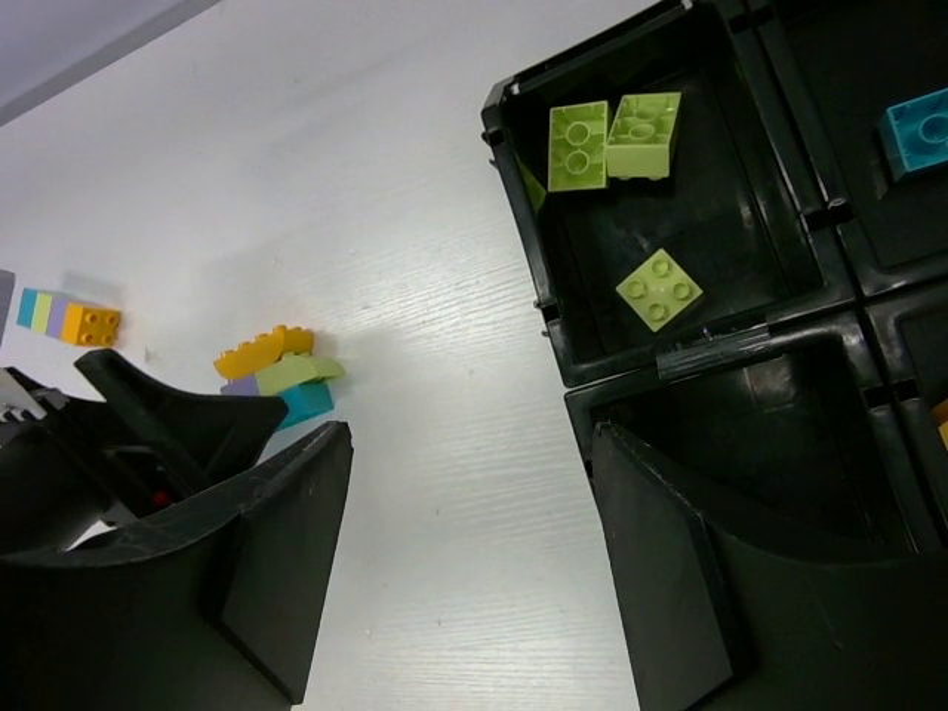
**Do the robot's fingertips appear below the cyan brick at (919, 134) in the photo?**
Yes.

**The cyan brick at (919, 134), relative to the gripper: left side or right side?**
The side of the gripper that the cyan brick at (919, 134) is on is the right.

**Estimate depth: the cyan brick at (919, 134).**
The camera sees the cyan brick at (919, 134) at a depth of 25.8 centimetres.

